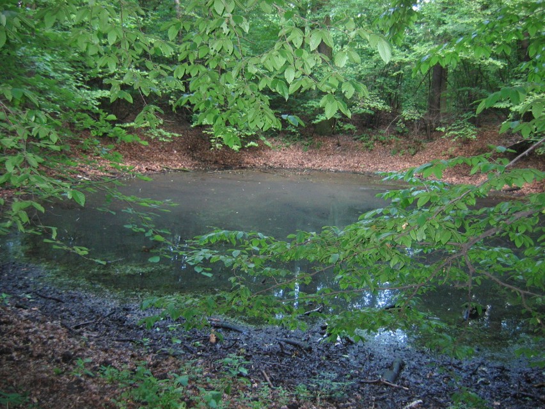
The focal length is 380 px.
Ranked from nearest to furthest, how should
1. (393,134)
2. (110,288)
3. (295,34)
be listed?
(295,34), (110,288), (393,134)

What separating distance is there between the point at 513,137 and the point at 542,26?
13.1 m

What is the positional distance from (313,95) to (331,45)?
1914 cm

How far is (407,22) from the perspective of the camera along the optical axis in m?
3.21

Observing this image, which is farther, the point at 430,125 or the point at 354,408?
the point at 430,125

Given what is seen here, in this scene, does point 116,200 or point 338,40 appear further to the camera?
point 338,40

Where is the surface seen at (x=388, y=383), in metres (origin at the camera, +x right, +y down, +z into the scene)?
(1.06, 1.63, 3.45)

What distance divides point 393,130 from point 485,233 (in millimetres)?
18531

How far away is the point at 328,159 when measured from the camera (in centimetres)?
1833

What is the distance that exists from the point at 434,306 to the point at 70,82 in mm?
8253

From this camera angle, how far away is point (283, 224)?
815 centimetres

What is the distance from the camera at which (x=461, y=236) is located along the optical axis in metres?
2.70

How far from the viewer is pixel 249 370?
3.42m

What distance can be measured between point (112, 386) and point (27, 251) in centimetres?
410

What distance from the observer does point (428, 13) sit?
50.9ft

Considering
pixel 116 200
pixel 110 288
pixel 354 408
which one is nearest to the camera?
pixel 354 408

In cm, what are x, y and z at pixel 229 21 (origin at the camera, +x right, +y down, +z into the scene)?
(-24, -102, 211)

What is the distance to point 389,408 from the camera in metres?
3.12

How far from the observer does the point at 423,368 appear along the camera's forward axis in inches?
149

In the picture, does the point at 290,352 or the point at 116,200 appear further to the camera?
the point at 116,200

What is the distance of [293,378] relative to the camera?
11.2 ft

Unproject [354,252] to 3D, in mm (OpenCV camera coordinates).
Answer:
(538, 314, 2473)

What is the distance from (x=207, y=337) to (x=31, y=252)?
11.2 ft
